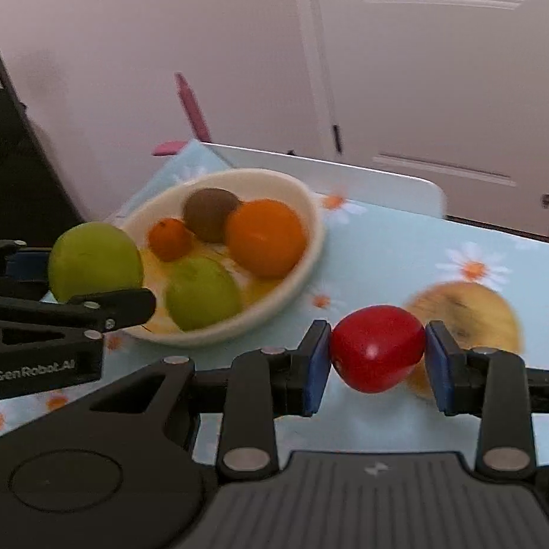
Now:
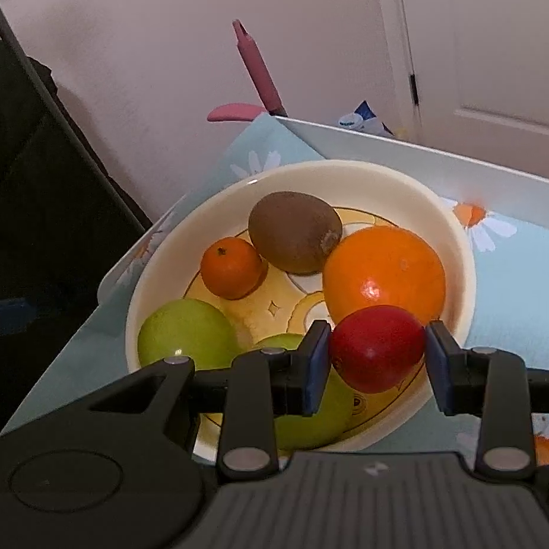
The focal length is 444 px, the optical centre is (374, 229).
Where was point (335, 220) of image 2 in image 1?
[238, 203]
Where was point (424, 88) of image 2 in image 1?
[346, 138]
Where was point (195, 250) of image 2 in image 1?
[145, 229]
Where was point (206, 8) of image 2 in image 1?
[153, 62]
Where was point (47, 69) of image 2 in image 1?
[22, 105]
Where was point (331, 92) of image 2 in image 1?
[261, 141]
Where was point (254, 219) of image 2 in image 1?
[187, 206]
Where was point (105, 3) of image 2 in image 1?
[71, 53]
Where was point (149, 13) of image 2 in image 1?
[106, 64]
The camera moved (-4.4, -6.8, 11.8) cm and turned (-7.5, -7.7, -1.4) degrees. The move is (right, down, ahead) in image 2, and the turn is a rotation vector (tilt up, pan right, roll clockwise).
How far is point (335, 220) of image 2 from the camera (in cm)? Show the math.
Match in image 1: (238, 203)
Lens distortion: small
Corrected for the turn = (238, 203) rotated by (7.5, 7.7, 1.4) degrees = (301, 143)
Disparity in y = 143 - 220 = -77 px
Pixels from centre = 143 - 229 = -86 px
Depth = (focal length * move down - pixels from centre * move ahead) / disparity = (444 * (-6.8) - (-86) * 11.8) / (-77) = (-3019.2 - (-1014.8)) / (-77) = -2004.4 / (-77) = 26.0 cm
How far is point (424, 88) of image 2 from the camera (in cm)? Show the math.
Match in image 1: (346, 138)
Lens distortion: too large to triangulate
Depth by eye ≈ 133.5 cm
